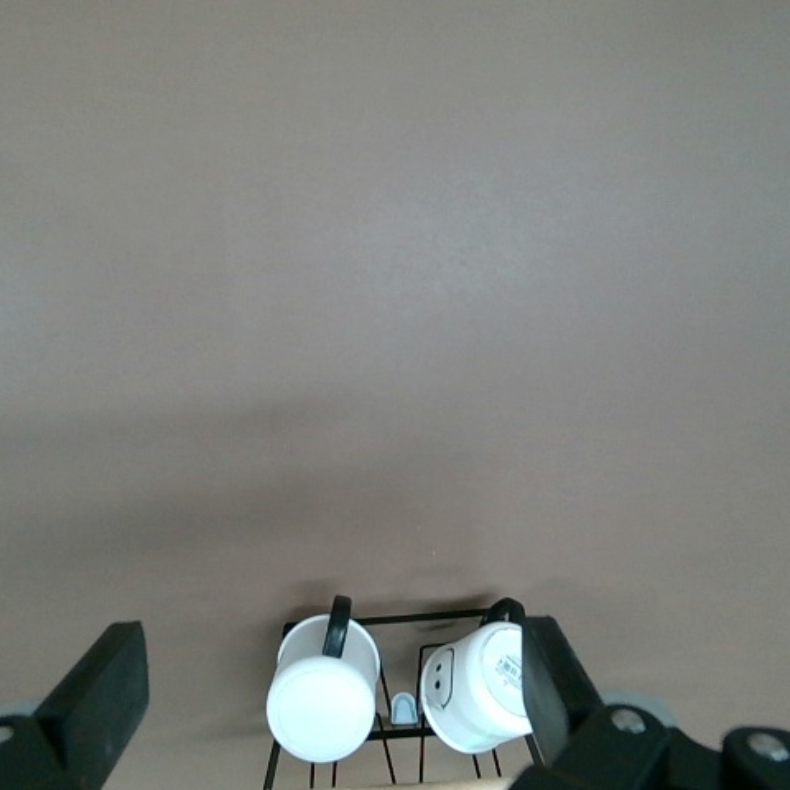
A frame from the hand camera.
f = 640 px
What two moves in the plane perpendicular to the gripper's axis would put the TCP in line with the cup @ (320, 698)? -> Left by 3.2 centimeters, then down by 21.6 centimeters
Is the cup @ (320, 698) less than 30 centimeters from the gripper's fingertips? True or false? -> False
